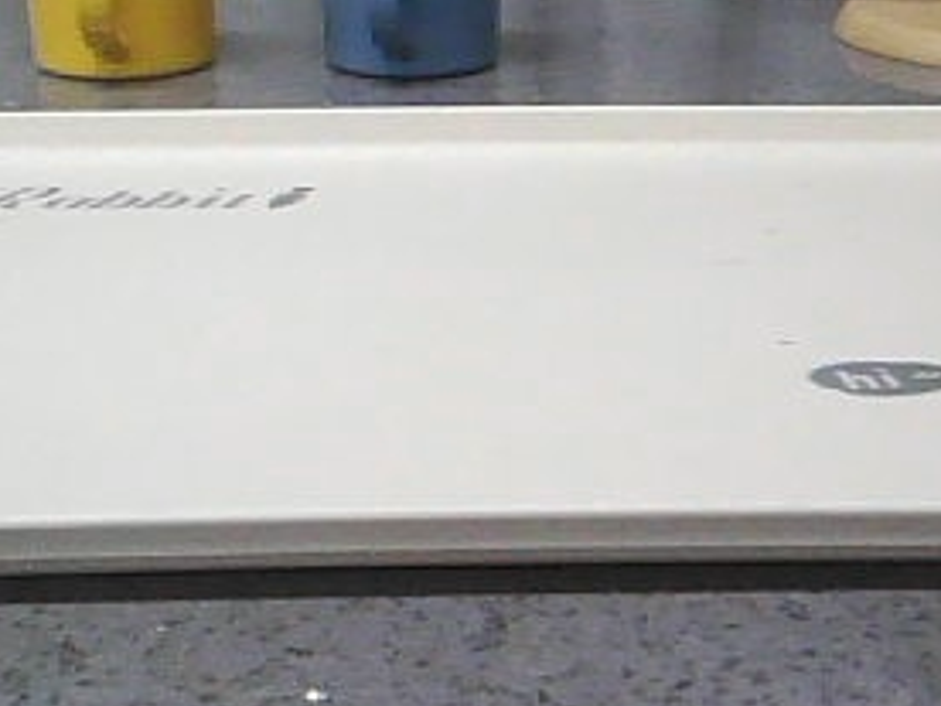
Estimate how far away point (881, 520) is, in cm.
26.7
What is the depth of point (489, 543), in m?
0.27
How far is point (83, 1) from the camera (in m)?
0.58
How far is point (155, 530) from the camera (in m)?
0.27
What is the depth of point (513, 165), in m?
0.51
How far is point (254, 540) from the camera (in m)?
0.27
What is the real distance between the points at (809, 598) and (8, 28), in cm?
62.6
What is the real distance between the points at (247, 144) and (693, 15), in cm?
33.3
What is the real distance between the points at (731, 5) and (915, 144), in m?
0.36
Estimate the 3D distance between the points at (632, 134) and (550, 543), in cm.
26.4
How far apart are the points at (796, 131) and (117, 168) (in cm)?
20.4
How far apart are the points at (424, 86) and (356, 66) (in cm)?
2.6
